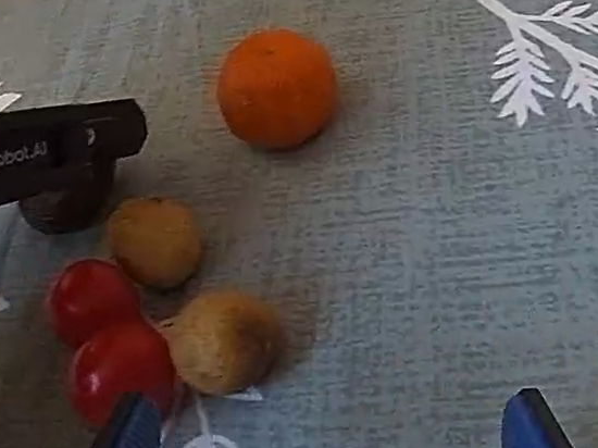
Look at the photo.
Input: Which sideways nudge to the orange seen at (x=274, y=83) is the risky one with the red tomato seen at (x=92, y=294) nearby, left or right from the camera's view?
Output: left
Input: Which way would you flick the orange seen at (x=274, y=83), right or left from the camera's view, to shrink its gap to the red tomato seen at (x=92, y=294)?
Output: left
